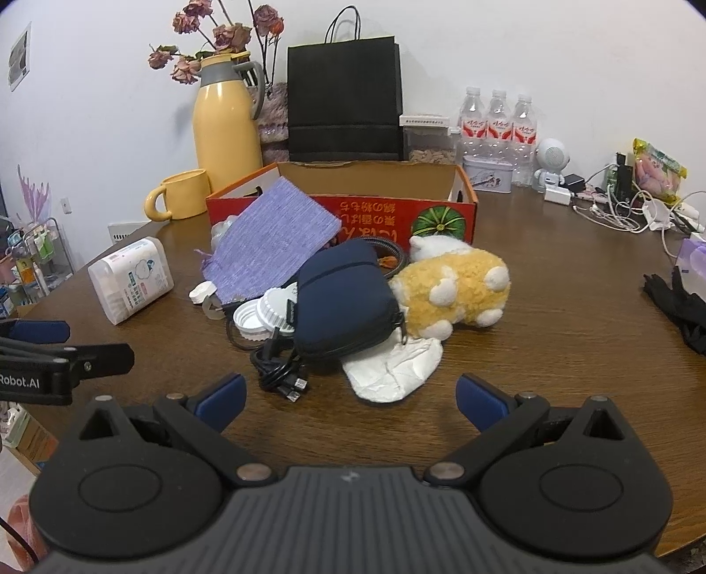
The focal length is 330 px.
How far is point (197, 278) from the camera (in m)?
0.354
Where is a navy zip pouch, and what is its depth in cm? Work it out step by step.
Pixel: (347, 303)
Opposite edges: (294, 319), (387, 282)
Size in the image = √((387 - 294)² + (319 - 282)²) = 100 px
Real size ≈ 6.7 cm
Distance = focal length × real size / size in the image = 330 × 6.7 / 100 = 22.1 cm
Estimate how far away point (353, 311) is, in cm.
20.1
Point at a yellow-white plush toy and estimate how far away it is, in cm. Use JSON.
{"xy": [452, 281], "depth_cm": 22.0}
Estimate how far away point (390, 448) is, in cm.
17.7
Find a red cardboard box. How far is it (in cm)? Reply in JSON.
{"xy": [386, 208], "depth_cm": 34.1}
